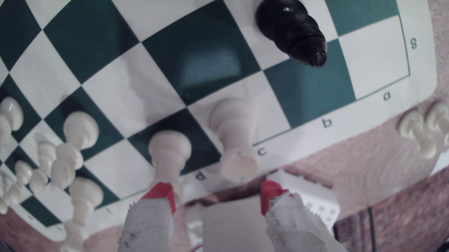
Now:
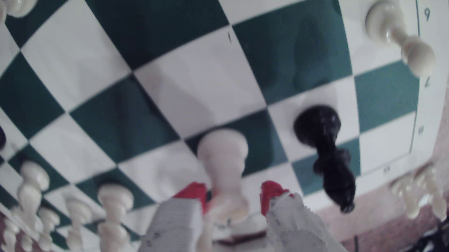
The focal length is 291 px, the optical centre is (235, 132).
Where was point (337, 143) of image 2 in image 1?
hidden
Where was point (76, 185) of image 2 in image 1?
[46, 119]
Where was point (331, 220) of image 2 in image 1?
[334, 176]
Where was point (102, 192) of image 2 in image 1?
[67, 122]
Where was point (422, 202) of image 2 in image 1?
[441, 164]
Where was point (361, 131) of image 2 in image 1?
[339, 34]
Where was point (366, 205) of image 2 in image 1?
[374, 154]
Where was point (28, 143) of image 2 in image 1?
[8, 74]
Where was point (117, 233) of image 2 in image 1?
[71, 155]
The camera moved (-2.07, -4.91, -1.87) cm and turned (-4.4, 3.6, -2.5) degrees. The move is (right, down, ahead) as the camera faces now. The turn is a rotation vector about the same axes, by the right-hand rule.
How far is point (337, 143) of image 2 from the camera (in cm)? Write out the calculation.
Match in image 1: hidden, so can't triangulate
Depth by eye ~ 13.1 cm
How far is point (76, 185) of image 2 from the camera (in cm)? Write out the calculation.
Match in image 1: (46, 119)
Lens distortion: too large to triangulate
Depth by eye ~ 13.3 cm
